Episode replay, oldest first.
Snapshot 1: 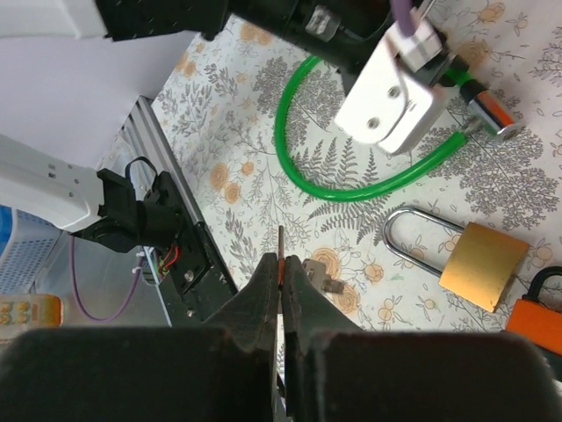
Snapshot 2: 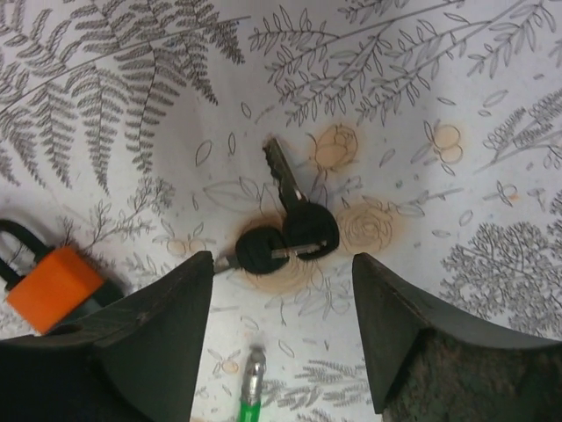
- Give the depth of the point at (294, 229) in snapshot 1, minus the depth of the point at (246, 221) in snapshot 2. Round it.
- 0.25 meters
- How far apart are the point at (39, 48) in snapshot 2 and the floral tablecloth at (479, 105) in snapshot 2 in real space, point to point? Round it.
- 0.18 meters
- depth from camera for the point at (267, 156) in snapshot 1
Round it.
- 0.47 meters
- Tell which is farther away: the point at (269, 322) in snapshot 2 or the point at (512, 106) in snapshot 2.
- The point at (269, 322) in snapshot 2
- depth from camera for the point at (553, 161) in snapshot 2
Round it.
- 0.15 meters
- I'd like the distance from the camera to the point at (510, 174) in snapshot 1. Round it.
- 0.30 meters
